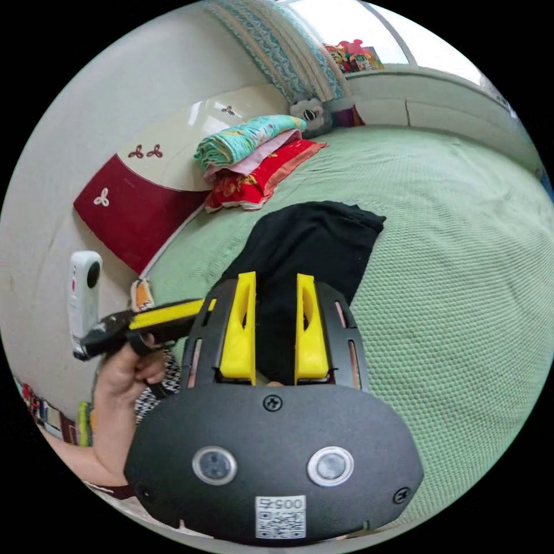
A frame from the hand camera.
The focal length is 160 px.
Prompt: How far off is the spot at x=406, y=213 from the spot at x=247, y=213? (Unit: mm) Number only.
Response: 550

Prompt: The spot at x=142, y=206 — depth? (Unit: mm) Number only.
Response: 630

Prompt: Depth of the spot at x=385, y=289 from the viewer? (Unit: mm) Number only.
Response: 226

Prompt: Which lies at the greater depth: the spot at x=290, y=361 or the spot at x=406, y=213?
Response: spot at x=406, y=213

